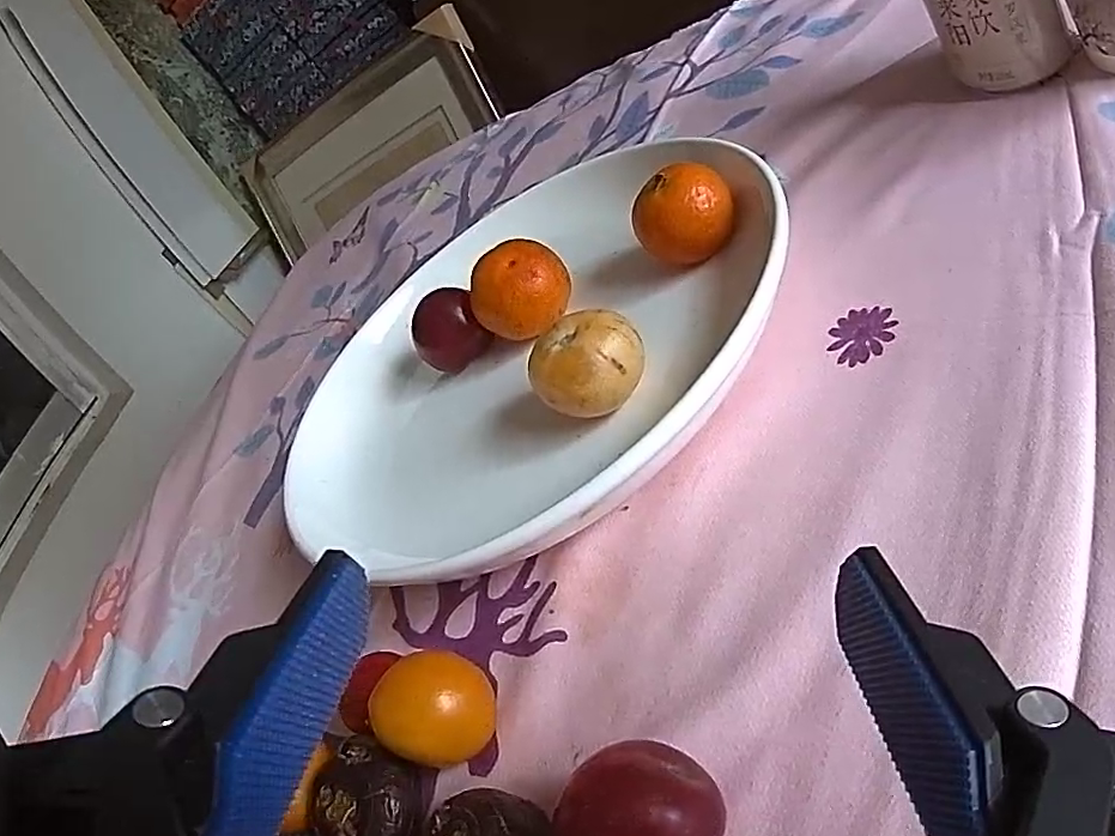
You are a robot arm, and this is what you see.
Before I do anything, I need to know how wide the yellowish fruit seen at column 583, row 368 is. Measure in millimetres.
41 mm.

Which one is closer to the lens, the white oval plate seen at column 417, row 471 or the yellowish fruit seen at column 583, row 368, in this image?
The yellowish fruit.

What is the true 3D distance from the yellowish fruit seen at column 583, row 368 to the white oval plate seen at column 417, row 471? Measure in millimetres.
114 mm.

